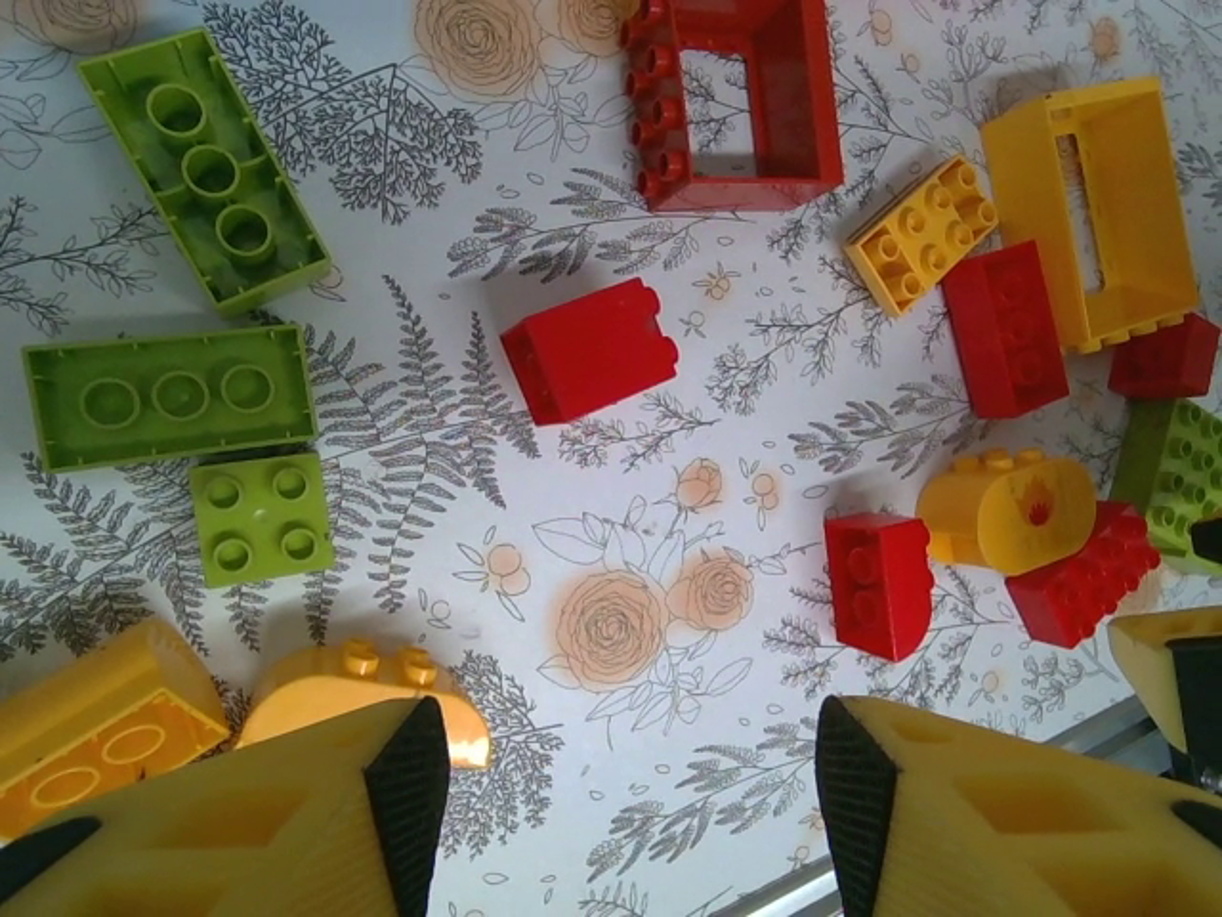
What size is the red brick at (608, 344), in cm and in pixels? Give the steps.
Real size ≈ 4.7 cm
Opposite edges: (518, 381), (658, 325)
Size in pixels = √((658 − 518)² + (381 − 325)²) = 151 px
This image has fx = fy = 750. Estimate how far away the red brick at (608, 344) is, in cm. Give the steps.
Distance from the camera = focal length × real size ÷ size in pixels = 750 × 4.7 ÷ 151 = 23.3 cm
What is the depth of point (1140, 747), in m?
0.346
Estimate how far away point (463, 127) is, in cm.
23.0
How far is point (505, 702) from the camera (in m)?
0.236
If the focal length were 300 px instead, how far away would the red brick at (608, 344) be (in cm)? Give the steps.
Distance from the camera = focal length × real size ÷ size in pixels = 300 × 4.7 ÷ 151 = 9.3 cm
